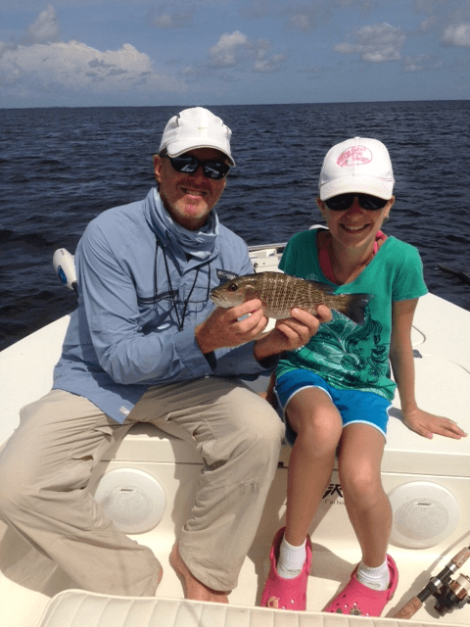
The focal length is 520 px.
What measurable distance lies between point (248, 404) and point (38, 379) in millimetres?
1459

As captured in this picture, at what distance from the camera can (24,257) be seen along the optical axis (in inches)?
450

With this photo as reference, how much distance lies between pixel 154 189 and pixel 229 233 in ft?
1.73

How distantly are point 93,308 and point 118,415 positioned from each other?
1.79ft

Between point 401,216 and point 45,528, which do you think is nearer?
point 45,528

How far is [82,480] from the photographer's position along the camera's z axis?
7.91 feet

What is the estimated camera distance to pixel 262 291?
222 cm

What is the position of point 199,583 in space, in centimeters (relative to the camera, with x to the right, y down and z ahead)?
(-17, 132, 252)

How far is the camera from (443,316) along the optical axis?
159 inches

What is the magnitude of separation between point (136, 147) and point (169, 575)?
112 ft

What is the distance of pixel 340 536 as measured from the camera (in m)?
2.84

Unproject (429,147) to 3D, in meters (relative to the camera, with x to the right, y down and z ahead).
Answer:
(12.09, -10.32, 32.12)

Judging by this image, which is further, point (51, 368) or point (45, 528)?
point (51, 368)

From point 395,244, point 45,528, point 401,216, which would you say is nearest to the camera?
point 45,528

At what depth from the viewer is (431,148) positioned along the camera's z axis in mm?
31594

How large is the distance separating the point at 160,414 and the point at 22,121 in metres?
85.7

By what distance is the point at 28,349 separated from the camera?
11.7 ft

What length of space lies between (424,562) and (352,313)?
1452mm

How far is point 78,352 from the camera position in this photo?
269 centimetres

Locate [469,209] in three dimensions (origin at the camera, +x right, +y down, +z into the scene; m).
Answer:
(7.61, -3.38, 16.77)

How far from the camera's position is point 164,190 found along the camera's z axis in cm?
272

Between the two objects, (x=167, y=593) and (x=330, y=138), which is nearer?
(x=167, y=593)

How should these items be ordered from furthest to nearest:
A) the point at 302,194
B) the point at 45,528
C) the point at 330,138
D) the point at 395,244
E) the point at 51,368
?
the point at 330,138, the point at 302,194, the point at 51,368, the point at 395,244, the point at 45,528
